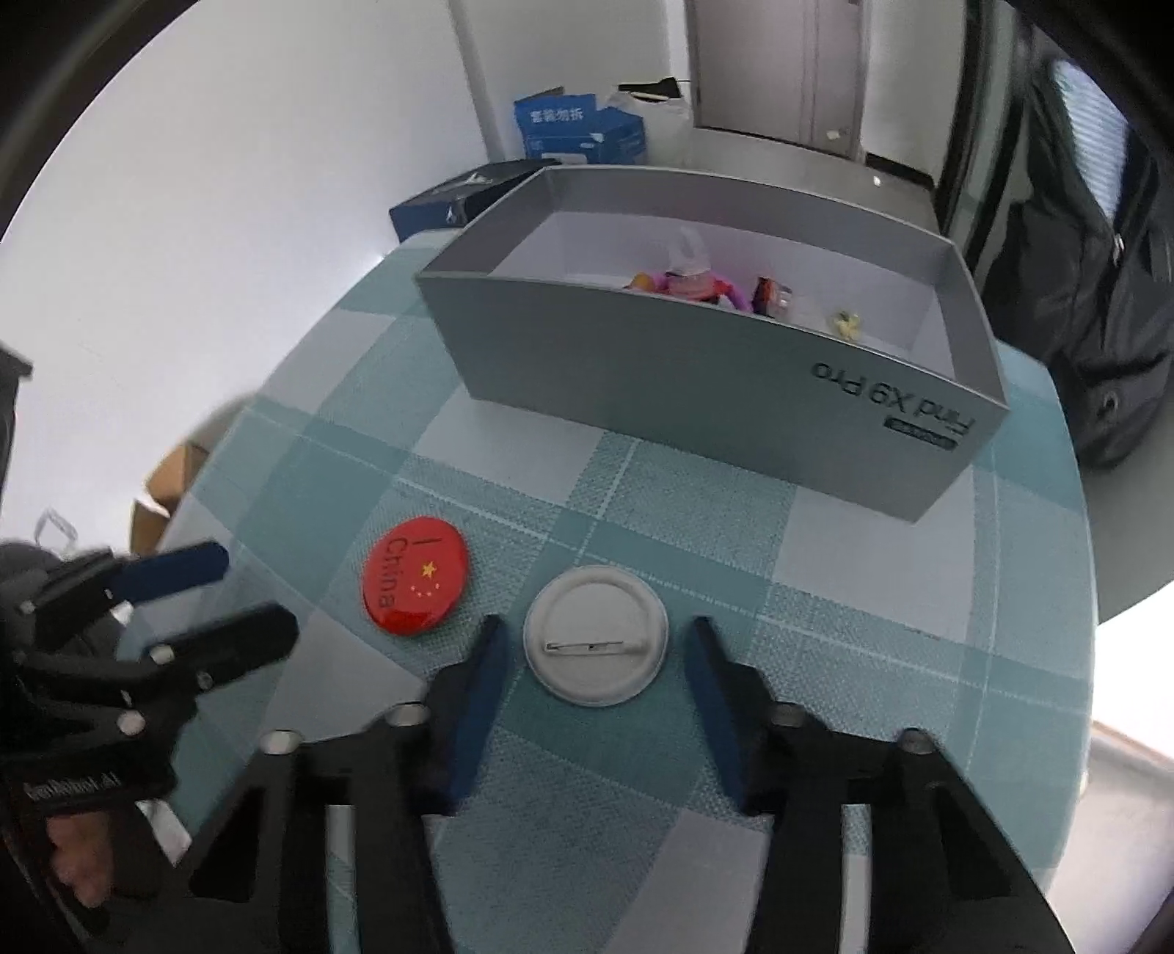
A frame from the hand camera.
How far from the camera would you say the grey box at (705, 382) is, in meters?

Roughly 0.123m.

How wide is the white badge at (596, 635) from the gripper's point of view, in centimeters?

Roughly 4.3cm.

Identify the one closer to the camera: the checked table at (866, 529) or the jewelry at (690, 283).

The checked table.

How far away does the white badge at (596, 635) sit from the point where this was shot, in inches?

Roughly 5.0in.

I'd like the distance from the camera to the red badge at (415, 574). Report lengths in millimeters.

Roughly 138mm.

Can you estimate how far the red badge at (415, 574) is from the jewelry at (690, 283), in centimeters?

Roughly 14.6cm.

